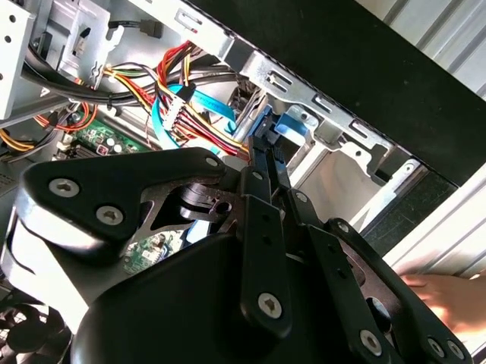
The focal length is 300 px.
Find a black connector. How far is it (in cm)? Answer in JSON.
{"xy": [149, 26], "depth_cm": 27.6}
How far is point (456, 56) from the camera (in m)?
0.278
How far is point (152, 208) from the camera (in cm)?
9.6
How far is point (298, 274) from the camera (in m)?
0.089
